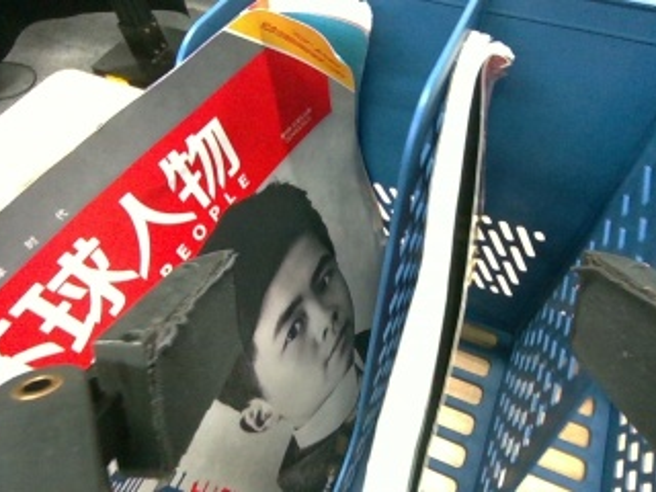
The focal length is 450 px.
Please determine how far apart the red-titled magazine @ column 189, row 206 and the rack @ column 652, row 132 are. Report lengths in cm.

18.7

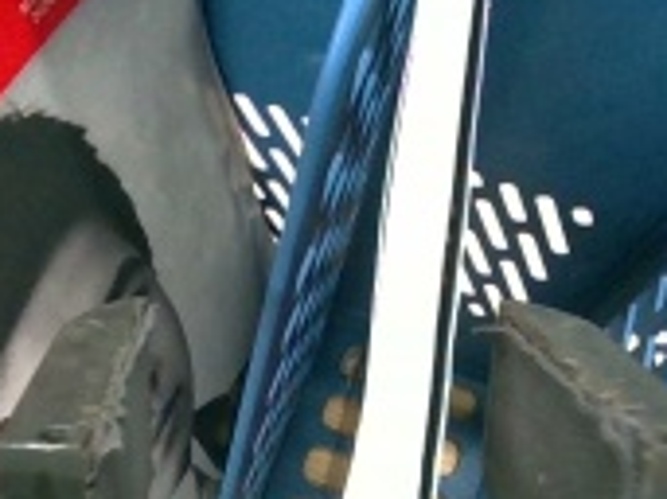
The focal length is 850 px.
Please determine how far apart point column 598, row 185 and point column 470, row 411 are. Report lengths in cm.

14.9

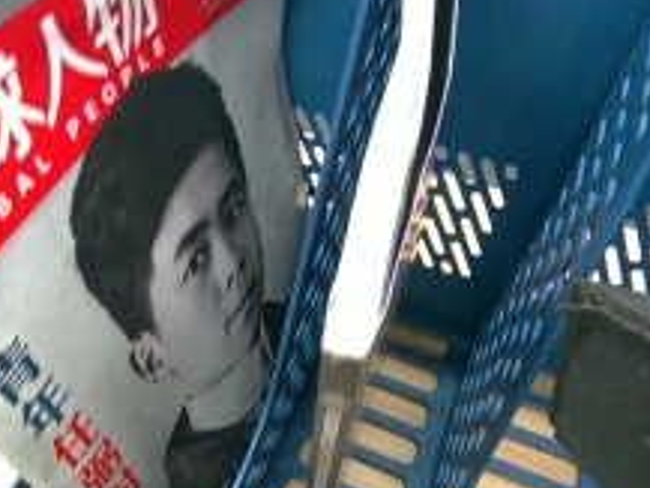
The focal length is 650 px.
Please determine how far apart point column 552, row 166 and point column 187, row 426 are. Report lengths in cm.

19.8

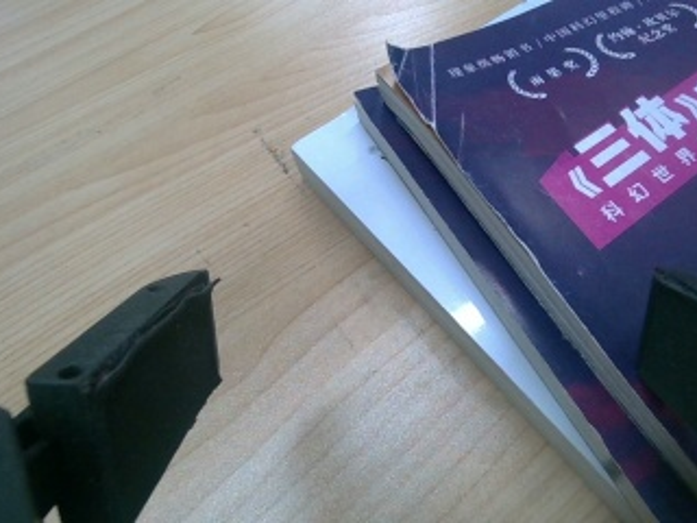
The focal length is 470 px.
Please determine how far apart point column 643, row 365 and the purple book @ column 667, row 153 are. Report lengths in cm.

6.5

